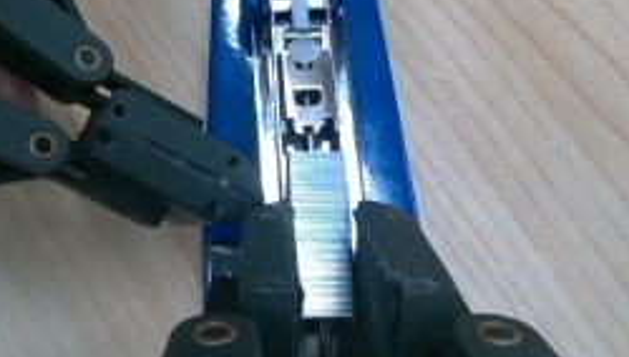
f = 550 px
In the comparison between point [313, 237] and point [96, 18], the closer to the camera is point [313, 237].
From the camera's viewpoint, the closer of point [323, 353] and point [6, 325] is point [323, 353].
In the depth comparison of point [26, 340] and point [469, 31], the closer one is point [26, 340].
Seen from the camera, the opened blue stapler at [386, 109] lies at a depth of 0.15 m.
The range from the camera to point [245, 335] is 0.07 m.
